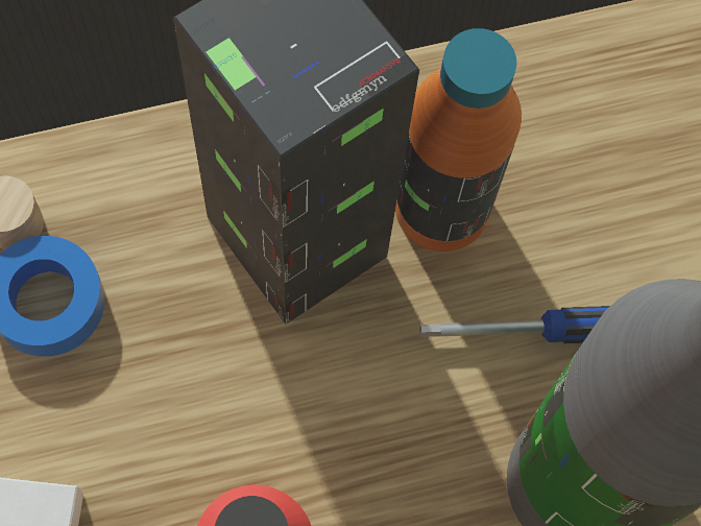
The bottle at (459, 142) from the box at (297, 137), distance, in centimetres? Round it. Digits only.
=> 11
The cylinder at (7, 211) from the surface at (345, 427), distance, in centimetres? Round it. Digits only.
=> 20
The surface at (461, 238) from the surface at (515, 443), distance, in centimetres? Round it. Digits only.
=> 10
